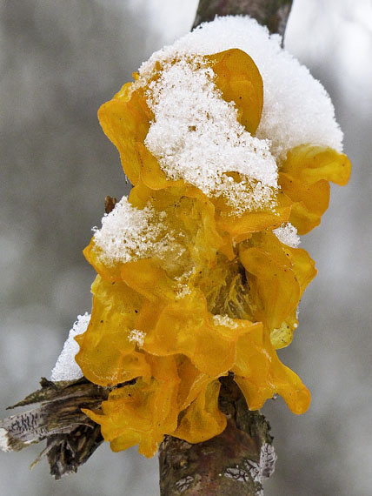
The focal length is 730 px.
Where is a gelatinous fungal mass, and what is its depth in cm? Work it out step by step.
Location: (207, 233)
Edges: (148, 456), (252, 21)
Apparent span = √((252 - 148)² + (456 - 21)²) = 447 px
Actual span ≈ 6.5 cm
Distance = focal length × actual span / apparent span = 730 × 6.5 / 447 = 10.6 cm
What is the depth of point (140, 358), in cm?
10.2
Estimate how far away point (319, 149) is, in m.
0.109
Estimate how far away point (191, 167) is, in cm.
10.3
